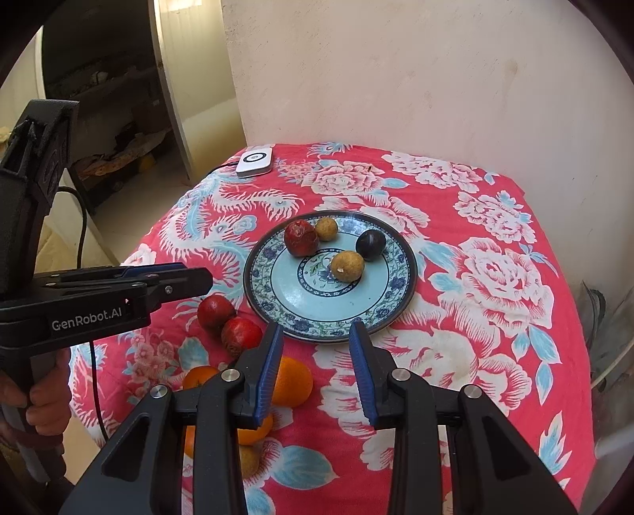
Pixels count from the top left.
[request] Distance from camera: which is greater, the dark plum @ (370, 245) or the spot at pixel (199, 321)?
[reply] dark plum @ (370, 245)
[request] Depth estimate for the dark red fruit @ (300, 237), please. Give it in centimeters. No need to be exact. Digits only.
[reply] 21
[request] Of the spot at pixel (220, 324) and the blue-patterned plate @ (293, 300), which one is farther from the camera?
[reply] blue-patterned plate @ (293, 300)
